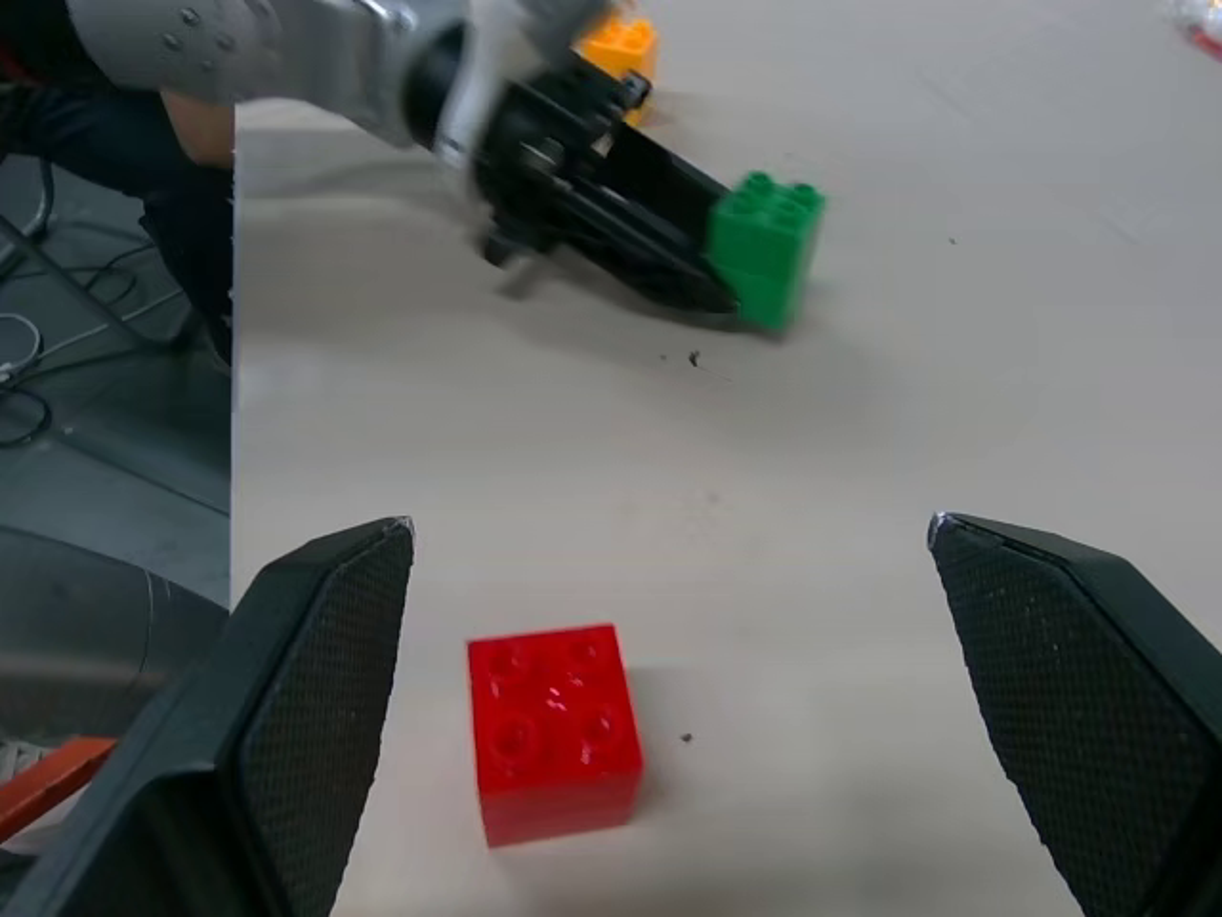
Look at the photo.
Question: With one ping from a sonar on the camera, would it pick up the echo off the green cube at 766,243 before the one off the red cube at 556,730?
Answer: no

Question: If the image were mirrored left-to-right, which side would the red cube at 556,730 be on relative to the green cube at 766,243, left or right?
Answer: right

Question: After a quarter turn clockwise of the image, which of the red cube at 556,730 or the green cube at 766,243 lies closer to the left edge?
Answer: the red cube

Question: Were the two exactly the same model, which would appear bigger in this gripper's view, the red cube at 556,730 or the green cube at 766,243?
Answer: the red cube

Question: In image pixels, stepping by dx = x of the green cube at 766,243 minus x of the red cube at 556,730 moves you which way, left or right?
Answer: right

